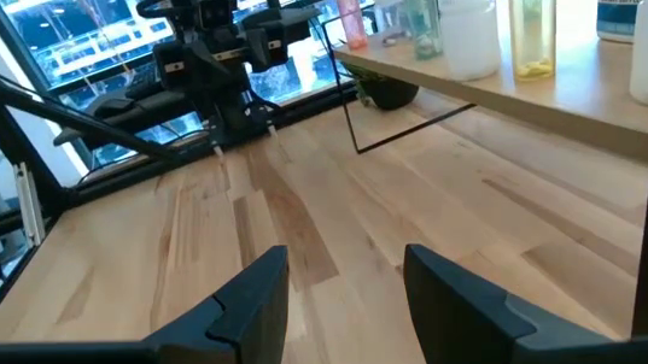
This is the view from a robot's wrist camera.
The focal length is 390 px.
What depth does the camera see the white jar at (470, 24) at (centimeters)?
24.5 centimeters
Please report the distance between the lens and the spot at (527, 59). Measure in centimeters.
22.7 centimeters
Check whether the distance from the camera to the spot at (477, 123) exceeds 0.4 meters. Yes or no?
Yes
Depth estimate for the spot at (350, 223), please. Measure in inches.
16.5 inches
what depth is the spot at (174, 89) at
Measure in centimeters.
53.9 centimeters
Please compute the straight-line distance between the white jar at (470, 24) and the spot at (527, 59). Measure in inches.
1.6 inches
